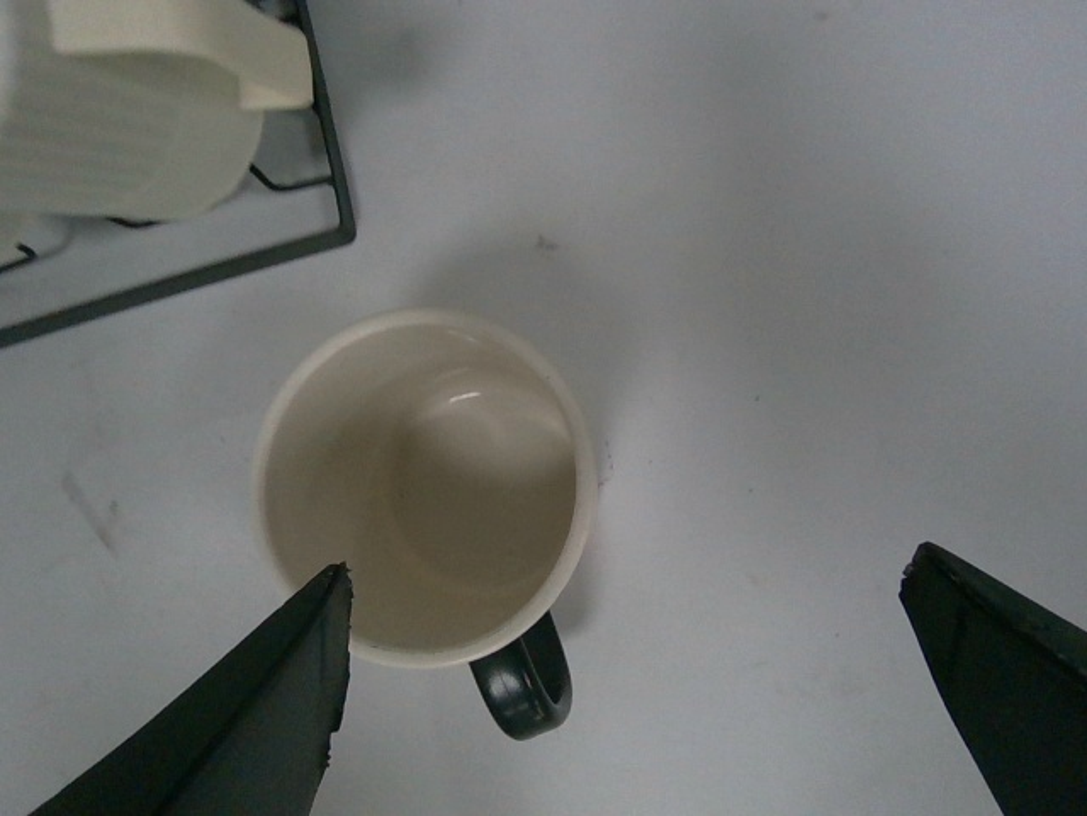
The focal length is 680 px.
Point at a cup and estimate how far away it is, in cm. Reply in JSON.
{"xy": [425, 451], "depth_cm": 26.5}
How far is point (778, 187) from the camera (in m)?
0.261
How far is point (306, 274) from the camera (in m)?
0.281
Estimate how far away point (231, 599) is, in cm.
26.6
